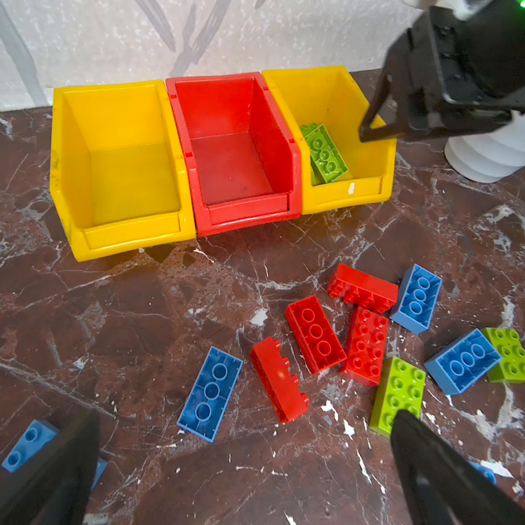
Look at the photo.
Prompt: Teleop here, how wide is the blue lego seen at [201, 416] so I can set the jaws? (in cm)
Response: ~3.2 centimeters.

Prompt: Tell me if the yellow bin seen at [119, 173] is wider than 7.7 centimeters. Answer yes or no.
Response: Yes.

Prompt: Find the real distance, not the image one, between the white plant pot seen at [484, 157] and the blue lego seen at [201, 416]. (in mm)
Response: ~465 millimeters.

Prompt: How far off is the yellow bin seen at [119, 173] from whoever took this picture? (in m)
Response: ~0.373 meters.

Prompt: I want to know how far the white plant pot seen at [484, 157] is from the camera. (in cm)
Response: ~39.8 centimeters.

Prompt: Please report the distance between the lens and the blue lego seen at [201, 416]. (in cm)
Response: ~24.3 centimeters.

